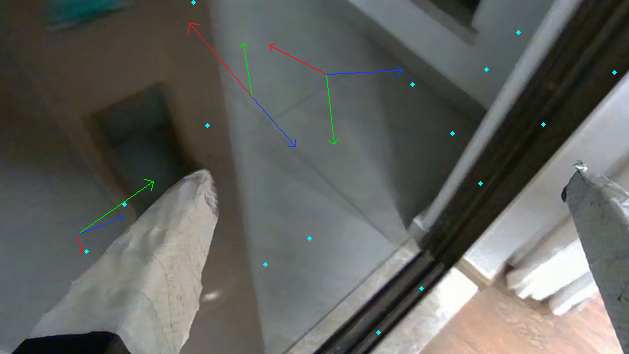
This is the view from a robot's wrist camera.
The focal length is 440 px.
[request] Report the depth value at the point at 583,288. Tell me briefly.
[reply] Somewhere near 102 centimetres.
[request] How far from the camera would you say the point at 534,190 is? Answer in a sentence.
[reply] It's roughly 85 centimetres from the lens.
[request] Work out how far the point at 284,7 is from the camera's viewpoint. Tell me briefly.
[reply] Depth: 173 centimetres.
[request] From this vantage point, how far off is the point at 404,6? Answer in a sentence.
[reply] The camera is 150 centimetres from the point at 404,6.
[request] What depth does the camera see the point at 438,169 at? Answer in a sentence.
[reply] Its depth is about 142 centimetres.
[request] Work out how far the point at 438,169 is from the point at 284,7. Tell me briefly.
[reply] 86 centimetres or so.
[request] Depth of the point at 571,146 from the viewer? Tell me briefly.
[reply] Depth: 73 centimetres.
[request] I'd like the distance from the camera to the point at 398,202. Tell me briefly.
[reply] Roughly 135 centimetres.
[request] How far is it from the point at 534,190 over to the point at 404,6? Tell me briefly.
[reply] Roughly 90 centimetres in a straight line.
